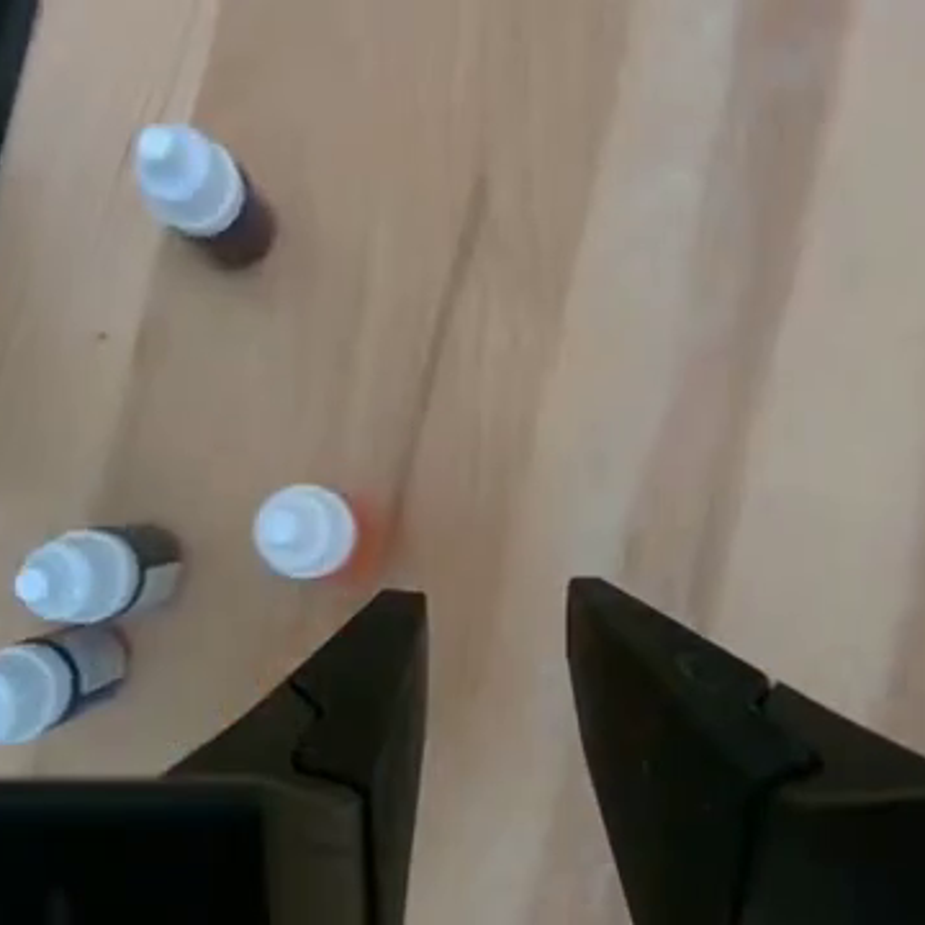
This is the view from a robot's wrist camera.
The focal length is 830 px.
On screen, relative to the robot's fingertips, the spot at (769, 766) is lower.
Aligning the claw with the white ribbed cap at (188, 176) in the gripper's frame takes 5.2 cm to the left and 5.3 cm up.
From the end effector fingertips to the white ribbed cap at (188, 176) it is 9.6 cm.
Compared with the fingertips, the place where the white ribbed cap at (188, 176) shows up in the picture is higher.
